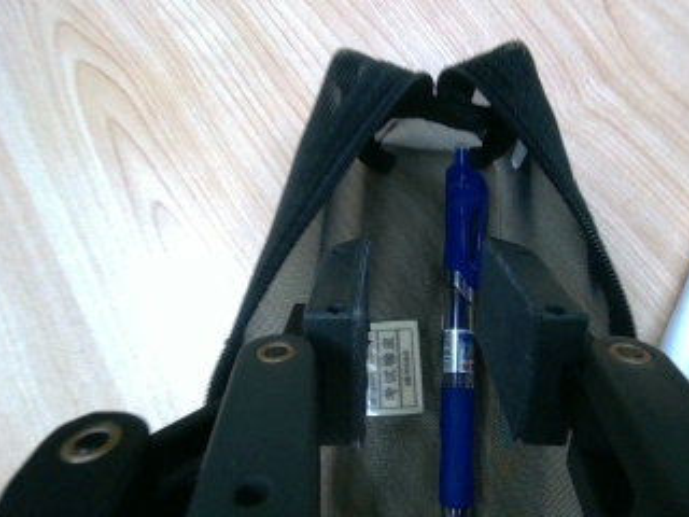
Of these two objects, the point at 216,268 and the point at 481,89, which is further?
the point at 216,268

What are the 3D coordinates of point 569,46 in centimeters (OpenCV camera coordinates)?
(10.2, -9.6, 20.3)

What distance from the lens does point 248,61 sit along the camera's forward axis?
8.75 inches

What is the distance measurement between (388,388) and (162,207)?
0.122 m

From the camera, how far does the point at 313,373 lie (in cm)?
6.7

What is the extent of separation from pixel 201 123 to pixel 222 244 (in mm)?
60

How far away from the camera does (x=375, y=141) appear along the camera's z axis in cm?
18.7

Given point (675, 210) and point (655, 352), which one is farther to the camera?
point (675, 210)

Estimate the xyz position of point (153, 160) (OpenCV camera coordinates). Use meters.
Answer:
(-0.084, -0.043, 0.214)

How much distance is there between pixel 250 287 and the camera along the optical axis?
0.112 m

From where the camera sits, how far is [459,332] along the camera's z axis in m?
0.165

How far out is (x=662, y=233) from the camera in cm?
17.5

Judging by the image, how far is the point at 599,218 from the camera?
18.0 cm

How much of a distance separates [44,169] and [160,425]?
0.128 m

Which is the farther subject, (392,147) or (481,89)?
(392,147)

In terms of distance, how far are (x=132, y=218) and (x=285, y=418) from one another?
17.4 centimetres

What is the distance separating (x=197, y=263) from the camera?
19.7 cm

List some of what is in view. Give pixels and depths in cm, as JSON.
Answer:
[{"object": "small white label", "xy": [395, 378], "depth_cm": 17.3}, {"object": "blue pen", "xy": [461, 324], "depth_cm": 16.6}]
